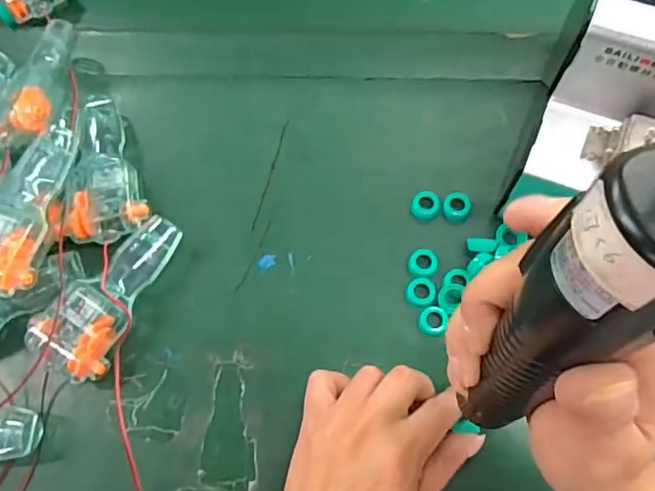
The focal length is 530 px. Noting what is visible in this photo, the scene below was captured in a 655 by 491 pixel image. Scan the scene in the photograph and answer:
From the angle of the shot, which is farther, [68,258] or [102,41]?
[102,41]

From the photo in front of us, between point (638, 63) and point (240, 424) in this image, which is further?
point (240, 424)

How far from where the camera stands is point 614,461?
0.183 meters

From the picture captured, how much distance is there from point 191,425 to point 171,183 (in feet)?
0.616

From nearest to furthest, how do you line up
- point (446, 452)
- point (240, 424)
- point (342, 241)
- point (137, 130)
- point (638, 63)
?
point (638, 63)
point (446, 452)
point (240, 424)
point (342, 241)
point (137, 130)

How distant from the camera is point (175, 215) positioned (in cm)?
41.0

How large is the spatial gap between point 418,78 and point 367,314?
21.1 cm

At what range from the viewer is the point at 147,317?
384 millimetres

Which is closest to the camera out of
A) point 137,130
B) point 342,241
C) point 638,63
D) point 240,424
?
point 638,63

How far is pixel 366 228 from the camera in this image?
401mm

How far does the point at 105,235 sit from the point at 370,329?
0.206m

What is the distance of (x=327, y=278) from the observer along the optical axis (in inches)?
15.29

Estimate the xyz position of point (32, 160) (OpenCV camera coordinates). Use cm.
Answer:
(-21.2, -6.1, 38.2)

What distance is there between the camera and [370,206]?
0.407m

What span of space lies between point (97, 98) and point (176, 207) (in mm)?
116

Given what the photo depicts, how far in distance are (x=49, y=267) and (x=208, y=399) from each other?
0.148 metres

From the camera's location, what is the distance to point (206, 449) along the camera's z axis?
347 mm

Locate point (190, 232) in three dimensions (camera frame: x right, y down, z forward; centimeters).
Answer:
(-10.5, -1.0, 40.6)

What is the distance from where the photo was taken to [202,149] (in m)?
0.439

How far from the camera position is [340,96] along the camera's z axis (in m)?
0.449

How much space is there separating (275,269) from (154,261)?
8.7 cm

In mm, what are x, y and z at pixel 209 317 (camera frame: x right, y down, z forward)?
(-85, 52, 381)

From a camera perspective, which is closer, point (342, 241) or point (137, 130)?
point (342, 241)
